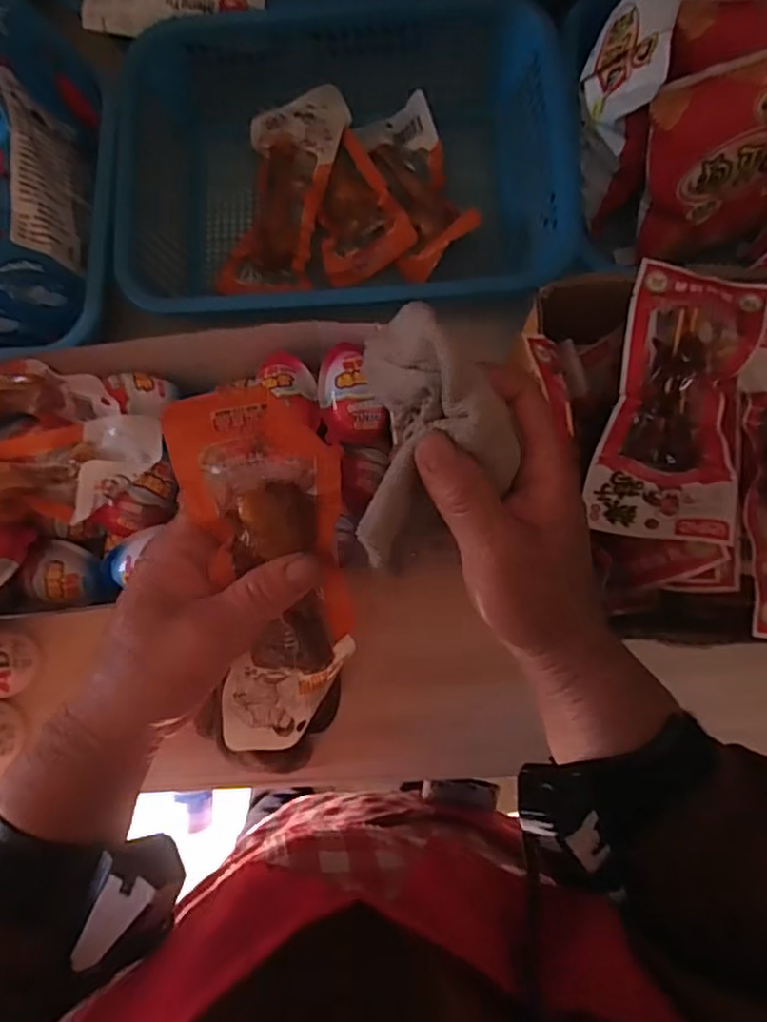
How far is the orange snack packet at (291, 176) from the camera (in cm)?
53.5
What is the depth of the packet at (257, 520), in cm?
31.2
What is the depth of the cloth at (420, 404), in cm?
26.5
